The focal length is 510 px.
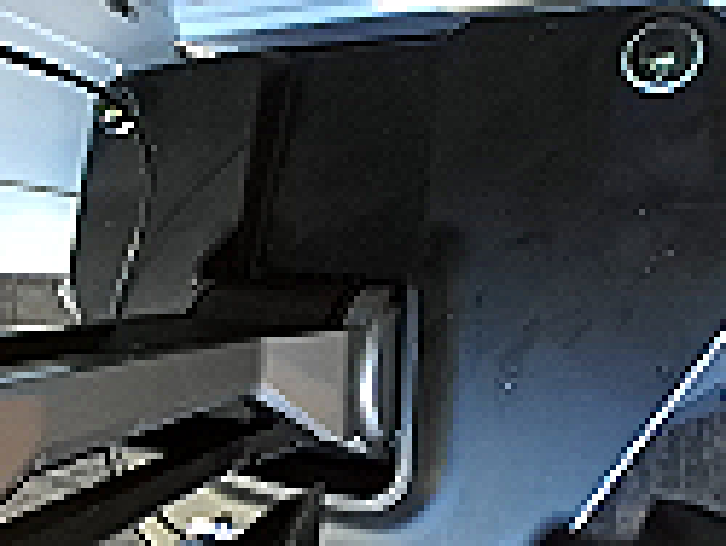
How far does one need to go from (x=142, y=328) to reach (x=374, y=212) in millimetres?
238

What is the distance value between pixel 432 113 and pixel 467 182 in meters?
0.10

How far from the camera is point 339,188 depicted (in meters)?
0.50

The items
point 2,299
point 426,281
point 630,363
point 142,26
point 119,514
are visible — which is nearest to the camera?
point 119,514

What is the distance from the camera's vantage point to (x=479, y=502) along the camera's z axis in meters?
0.38

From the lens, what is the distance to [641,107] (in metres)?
0.37

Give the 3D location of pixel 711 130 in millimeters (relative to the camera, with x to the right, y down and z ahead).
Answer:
(253, -103, 350)

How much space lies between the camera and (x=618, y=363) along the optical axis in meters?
0.35

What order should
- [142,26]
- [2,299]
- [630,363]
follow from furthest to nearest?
[2,299] > [142,26] > [630,363]

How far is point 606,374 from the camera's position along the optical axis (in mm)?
357

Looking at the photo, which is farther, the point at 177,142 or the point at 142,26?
the point at 142,26

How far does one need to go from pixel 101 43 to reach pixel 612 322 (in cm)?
71.9

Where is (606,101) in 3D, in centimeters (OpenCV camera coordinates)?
(19.0, -13.3, 38.2)

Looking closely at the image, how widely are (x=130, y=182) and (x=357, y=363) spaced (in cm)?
37.4

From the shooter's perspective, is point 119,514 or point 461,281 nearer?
point 119,514

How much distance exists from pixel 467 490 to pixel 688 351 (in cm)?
19.2

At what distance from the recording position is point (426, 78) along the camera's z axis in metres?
0.49

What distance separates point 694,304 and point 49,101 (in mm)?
729

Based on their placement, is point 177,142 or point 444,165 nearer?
point 444,165

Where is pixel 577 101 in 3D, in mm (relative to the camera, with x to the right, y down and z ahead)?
(171, -136, 391)

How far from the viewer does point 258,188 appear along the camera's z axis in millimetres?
522

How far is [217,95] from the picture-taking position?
0.54 m

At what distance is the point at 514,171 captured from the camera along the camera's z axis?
40.6 cm
